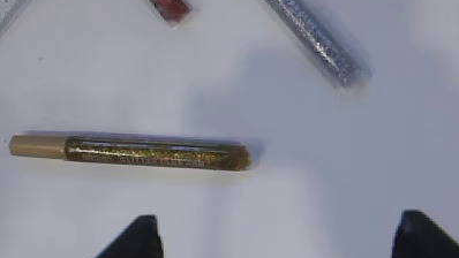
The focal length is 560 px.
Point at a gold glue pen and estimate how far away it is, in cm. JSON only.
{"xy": [127, 152], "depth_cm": 29.8}
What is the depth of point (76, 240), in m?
0.309
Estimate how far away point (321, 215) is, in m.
0.294
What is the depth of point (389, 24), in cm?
29.9
